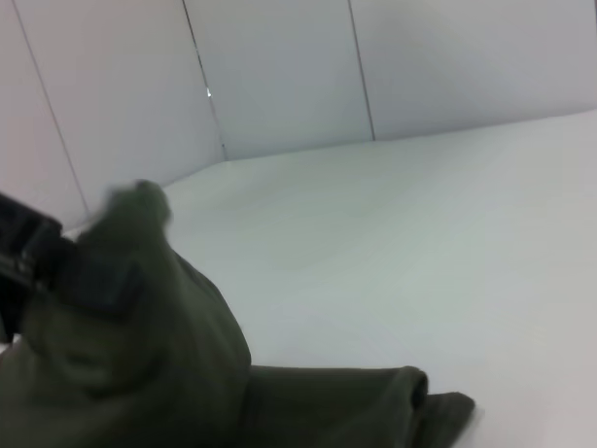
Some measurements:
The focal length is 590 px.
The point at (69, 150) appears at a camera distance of 104.5 cm.
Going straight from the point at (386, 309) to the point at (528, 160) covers 41.4 cm.
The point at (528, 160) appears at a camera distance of 75.9 cm.
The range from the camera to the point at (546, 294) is 40.9 cm.
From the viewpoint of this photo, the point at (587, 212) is 54.0 cm away.
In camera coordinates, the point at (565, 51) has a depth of 91.1 cm.
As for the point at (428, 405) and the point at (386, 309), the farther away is the point at (386, 309).
